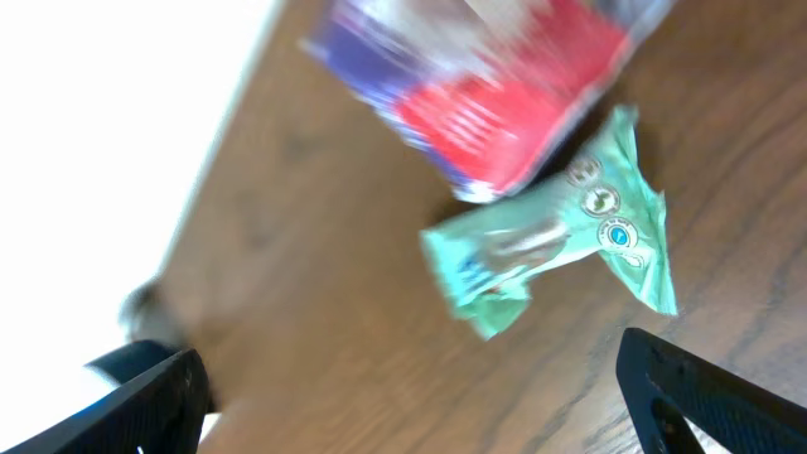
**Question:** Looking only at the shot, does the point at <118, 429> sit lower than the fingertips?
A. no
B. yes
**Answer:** B

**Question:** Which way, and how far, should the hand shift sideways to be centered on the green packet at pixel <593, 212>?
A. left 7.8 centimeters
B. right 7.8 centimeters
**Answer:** B

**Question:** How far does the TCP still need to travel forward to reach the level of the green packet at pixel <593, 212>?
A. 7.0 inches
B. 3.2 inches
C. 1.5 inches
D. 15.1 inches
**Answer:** B

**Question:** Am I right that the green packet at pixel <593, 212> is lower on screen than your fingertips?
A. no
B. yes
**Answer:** A

